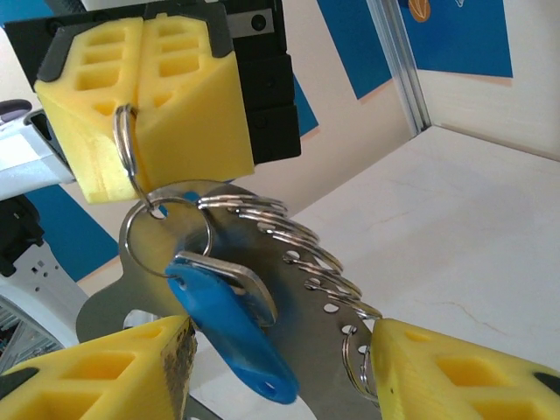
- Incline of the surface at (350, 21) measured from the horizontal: 90°
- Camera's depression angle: 30°
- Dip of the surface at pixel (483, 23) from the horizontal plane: 89°
